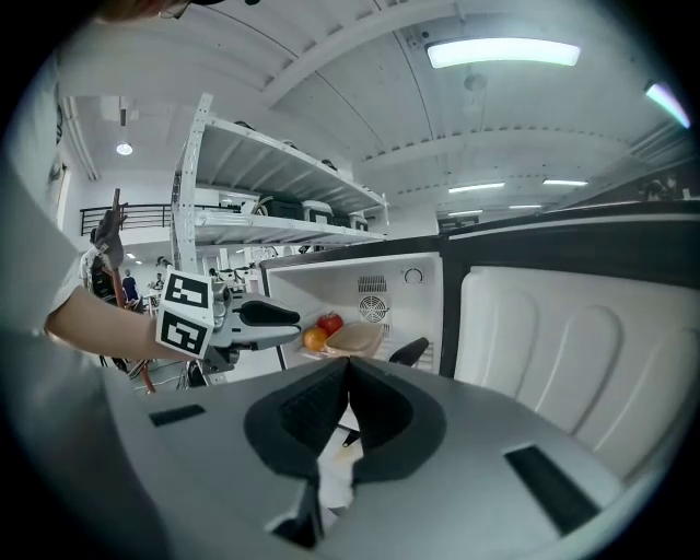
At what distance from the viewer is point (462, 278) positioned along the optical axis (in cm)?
14.3

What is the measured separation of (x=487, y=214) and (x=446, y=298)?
611.6 cm

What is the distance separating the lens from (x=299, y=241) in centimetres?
139.7

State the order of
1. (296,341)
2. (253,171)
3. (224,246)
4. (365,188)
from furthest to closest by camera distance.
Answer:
(365,188) → (224,246) → (253,171) → (296,341)

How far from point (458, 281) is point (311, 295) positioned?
1.425 ft

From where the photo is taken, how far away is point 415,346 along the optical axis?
1.131 feet

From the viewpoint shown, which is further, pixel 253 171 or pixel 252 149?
pixel 253 171

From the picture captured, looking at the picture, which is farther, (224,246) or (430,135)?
(430,135)

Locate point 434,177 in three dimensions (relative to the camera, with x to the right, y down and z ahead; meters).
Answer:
(1.949, -2.273, 3.191)

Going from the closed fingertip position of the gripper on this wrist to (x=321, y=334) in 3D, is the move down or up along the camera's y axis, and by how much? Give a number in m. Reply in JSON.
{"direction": "down", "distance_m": 0.100}

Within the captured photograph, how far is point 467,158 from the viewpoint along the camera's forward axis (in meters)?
2.24

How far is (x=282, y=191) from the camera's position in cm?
126.4

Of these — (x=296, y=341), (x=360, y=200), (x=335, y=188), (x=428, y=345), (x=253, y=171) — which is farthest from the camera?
(x=360, y=200)

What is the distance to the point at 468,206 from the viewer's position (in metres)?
4.21

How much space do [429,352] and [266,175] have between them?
1.29m

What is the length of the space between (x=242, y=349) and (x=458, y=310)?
27.6cm

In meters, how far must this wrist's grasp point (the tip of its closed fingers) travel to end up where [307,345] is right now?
0.35

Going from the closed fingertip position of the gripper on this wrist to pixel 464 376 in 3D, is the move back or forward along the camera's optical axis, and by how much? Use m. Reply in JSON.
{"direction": "forward", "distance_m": 0.029}

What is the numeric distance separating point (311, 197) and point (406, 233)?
166.29 inches

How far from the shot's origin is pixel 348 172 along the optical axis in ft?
6.99

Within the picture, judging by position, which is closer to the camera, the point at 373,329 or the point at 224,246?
the point at 373,329

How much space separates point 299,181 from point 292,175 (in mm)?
105

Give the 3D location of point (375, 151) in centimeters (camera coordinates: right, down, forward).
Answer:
(42.8, -204.2, 228.5)

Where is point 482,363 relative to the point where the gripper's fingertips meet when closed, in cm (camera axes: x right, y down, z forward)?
(13.3, 2.9, 1.4)

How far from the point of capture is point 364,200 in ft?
5.63

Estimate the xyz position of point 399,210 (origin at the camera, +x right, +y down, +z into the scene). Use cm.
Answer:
(163.7, -216.8, 502.7)

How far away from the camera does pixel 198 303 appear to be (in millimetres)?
152
